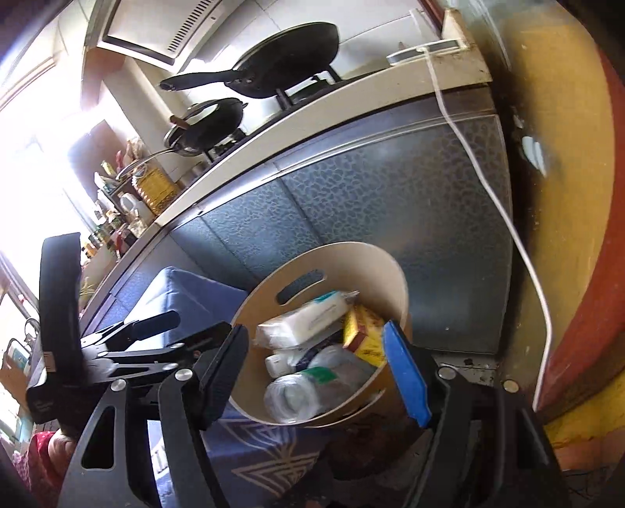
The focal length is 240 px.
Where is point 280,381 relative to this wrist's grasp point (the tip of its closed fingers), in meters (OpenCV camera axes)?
(-0.028, 0.054, 0.044)

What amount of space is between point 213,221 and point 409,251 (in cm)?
52.7

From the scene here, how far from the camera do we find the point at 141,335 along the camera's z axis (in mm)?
171

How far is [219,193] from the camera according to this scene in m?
0.53

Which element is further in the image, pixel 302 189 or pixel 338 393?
pixel 302 189

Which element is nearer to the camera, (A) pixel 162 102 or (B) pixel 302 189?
(B) pixel 302 189

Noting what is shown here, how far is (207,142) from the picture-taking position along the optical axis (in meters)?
0.67

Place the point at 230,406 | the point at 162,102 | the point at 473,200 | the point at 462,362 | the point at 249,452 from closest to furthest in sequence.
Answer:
1. the point at 249,452
2. the point at 230,406
3. the point at 473,200
4. the point at 462,362
5. the point at 162,102

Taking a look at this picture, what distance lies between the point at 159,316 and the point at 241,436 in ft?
0.47

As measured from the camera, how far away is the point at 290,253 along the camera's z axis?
58.0 cm

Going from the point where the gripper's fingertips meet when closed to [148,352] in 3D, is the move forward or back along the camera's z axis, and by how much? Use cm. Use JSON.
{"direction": "back", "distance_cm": 2.4}

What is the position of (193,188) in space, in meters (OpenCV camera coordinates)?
(-0.313, -0.202, 0.541)

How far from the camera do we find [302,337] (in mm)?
243

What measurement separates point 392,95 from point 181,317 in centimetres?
42.5

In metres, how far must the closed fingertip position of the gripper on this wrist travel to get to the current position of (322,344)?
0.13

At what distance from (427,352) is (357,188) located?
30.9cm

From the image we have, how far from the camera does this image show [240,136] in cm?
69.7

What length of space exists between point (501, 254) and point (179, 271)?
0.67m

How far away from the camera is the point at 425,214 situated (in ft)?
1.07

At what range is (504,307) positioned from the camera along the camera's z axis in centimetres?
36.6

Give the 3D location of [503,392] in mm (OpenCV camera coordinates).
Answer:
(70, 46, 58)

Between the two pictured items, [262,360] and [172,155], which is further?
[172,155]

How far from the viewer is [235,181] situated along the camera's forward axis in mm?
466

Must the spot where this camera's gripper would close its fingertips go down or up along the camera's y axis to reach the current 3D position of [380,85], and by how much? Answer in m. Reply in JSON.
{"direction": "up", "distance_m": 0.238}

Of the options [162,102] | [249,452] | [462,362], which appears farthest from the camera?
[162,102]

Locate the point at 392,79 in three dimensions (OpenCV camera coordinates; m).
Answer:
(0.084, -0.203, 0.190)

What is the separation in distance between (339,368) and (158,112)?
151.1cm
